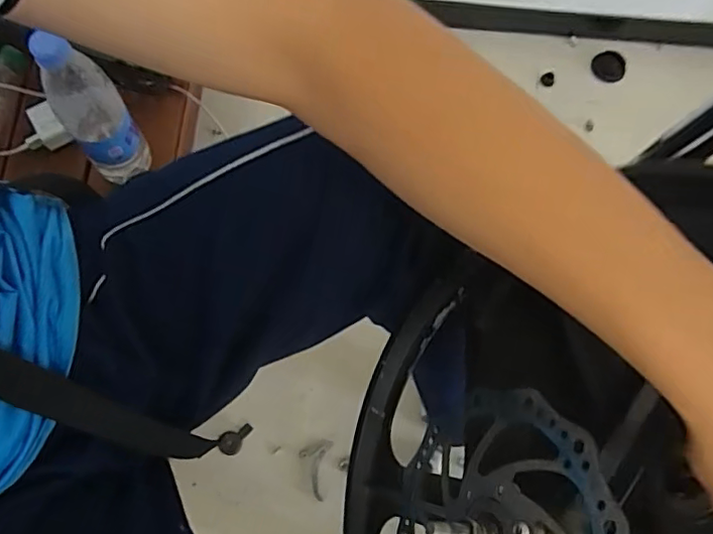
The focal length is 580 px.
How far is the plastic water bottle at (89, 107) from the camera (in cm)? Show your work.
Opposite edges: (36, 30), (135, 175)
True size ≈ 18.0 cm
Size in pixels = √((135 - 36)² + (175 - 30)²) = 176 px
Depth = focal length × true size / size in pixels = 580 × 18.0 / 176 = 59.3 cm
